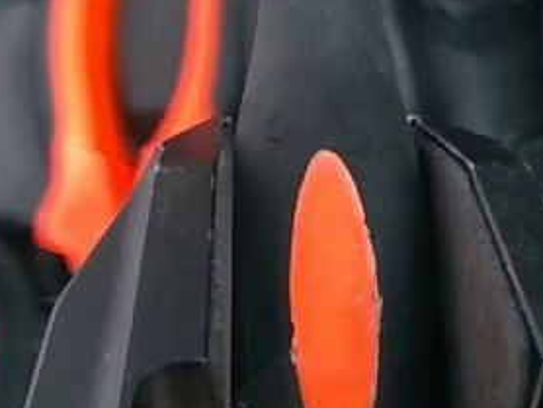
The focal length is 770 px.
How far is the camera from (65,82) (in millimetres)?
158

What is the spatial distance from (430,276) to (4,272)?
10.1cm

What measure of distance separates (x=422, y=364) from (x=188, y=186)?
0.100 feet

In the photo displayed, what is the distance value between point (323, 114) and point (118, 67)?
0.275 feet

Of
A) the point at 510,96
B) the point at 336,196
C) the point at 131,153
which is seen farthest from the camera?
the point at 131,153

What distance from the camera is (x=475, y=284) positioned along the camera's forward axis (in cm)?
7.4

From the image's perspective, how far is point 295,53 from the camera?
0.097 meters

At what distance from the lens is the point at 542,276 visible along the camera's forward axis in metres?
0.069

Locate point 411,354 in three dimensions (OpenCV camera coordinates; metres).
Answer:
(0.014, 0.015, 0.081)

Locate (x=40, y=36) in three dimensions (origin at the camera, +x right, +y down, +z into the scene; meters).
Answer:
(-0.052, -0.037, 0.169)

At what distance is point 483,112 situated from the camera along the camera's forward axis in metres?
0.118

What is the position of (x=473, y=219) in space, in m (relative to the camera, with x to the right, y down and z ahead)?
(0.020, 0.001, 0.077)

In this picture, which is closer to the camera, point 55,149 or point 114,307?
point 114,307

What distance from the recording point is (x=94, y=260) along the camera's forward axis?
0.075 m

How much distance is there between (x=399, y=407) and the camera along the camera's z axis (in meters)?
0.079

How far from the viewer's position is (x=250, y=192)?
0.090 metres

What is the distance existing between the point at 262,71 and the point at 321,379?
0.133ft

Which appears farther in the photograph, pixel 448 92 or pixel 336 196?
pixel 448 92

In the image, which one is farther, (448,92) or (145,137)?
(145,137)

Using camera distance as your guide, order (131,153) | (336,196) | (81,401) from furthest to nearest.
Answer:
1. (131,153)
2. (336,196)
3. (81,401)

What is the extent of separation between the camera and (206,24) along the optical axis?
14.4 cm
